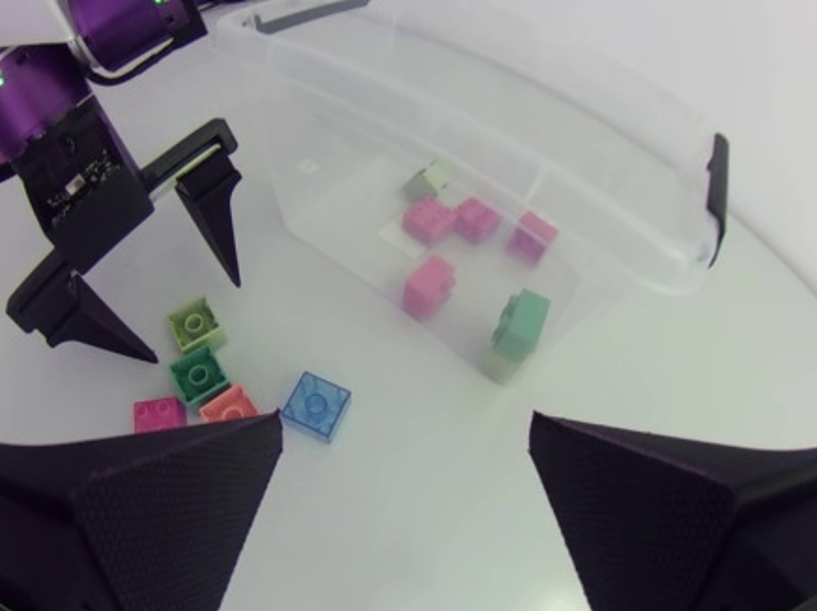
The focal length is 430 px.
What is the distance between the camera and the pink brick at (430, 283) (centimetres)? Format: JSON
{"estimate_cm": 26.2}
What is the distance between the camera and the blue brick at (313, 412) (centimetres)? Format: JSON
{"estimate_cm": 23.9}
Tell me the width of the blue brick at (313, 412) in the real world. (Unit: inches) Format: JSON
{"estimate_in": 1.3}
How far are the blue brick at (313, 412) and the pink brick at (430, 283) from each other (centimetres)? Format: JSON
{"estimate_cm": 10.5}
